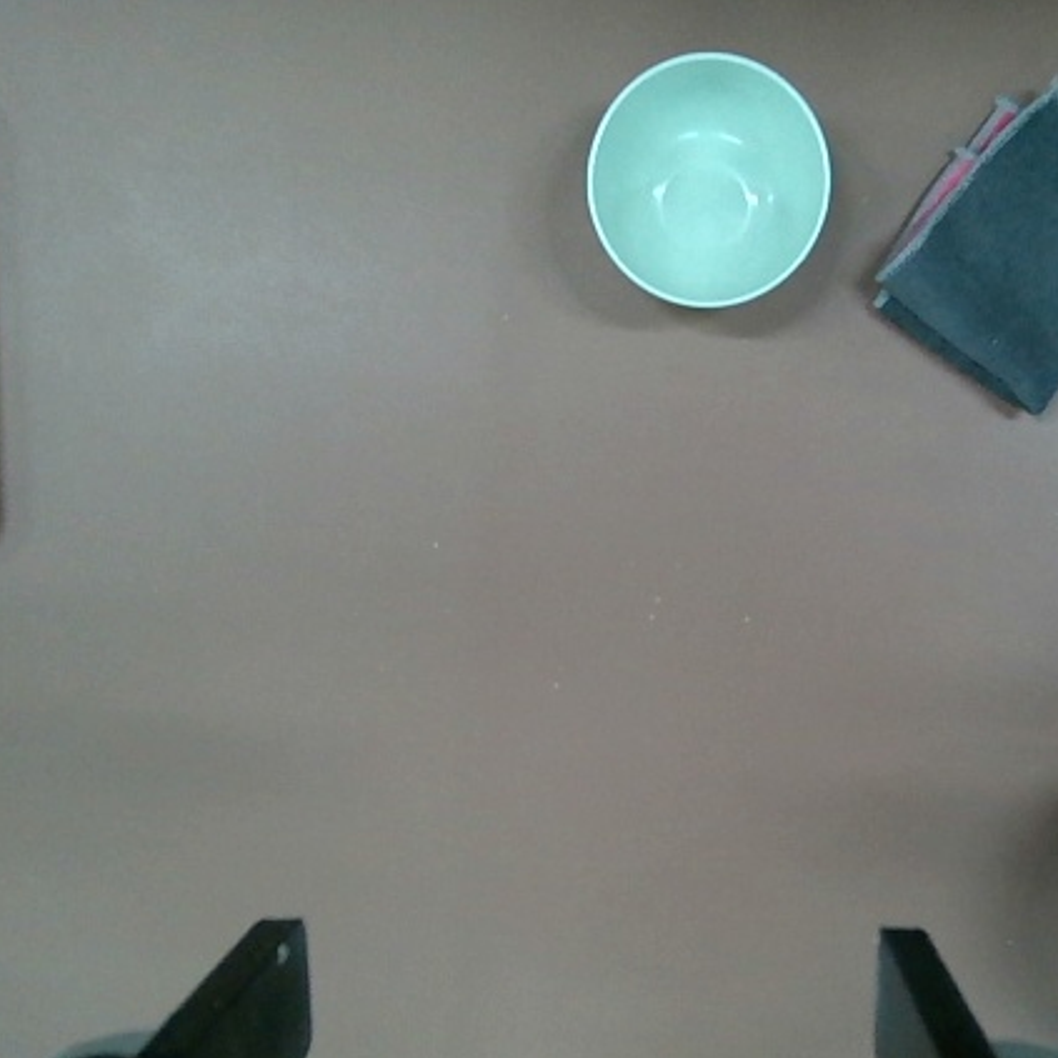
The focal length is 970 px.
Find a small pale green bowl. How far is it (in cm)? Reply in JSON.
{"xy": [711, 156], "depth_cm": 51.3}
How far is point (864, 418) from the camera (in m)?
0.550
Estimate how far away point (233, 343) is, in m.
0.545
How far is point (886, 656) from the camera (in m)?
0.574
